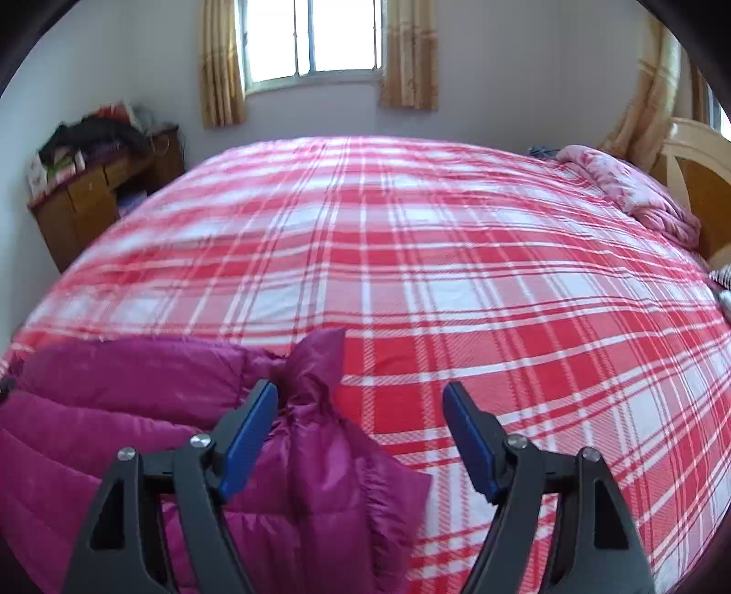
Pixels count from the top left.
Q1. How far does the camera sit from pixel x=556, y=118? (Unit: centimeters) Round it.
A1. 122 centimeters

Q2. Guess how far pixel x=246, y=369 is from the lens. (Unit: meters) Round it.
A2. 0.17 meters

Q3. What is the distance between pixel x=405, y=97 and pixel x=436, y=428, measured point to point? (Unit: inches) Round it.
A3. 71 inches

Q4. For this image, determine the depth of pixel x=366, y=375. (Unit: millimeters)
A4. 178 millimeters

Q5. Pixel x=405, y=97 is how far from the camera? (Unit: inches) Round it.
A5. 51 inches

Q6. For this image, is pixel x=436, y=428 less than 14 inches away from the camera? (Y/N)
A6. Y

